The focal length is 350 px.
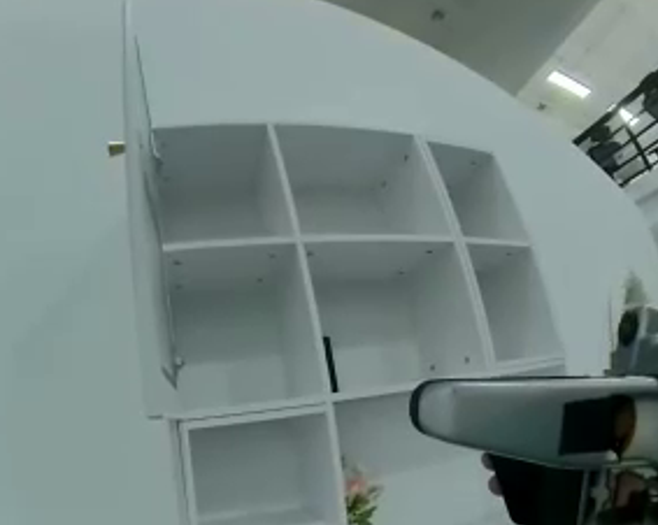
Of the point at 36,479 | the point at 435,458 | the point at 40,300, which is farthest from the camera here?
the point at 435,458

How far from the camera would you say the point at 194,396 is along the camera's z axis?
2.358 feet

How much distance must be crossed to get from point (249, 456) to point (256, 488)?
0.081 m

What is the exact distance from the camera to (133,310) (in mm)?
767

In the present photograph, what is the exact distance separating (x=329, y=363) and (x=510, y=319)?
22.15 inches

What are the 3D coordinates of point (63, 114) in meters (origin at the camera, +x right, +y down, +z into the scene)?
(-0.791, -0.547, 0.945)

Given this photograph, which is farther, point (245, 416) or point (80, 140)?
point (80, 140)

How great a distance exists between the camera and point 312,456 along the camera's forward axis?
0.660 m

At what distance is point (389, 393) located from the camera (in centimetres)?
68.7

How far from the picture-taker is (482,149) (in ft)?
3.633

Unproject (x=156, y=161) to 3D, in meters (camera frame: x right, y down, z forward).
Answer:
(-0.350, -0.237, 0.717)

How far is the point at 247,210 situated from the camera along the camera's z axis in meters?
0.982

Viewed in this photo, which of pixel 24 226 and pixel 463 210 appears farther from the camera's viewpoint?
pixel 463 210

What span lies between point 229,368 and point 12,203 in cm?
79.7

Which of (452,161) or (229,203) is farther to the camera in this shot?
(452,161)

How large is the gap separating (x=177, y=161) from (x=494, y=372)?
0.886 metres

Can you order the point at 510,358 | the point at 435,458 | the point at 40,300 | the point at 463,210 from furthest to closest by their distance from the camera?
the point at 463,210 > the point at 510,358 > the point at 435,458 > the point at 40,300

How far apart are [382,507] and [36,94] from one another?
5.567 ft

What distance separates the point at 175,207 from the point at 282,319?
16.57 inches

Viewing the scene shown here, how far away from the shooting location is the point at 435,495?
865mm

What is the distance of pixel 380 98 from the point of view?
1428 mm

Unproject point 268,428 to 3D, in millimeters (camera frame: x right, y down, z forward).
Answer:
(-124, 383, 754)

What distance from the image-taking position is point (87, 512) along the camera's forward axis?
0.520 m
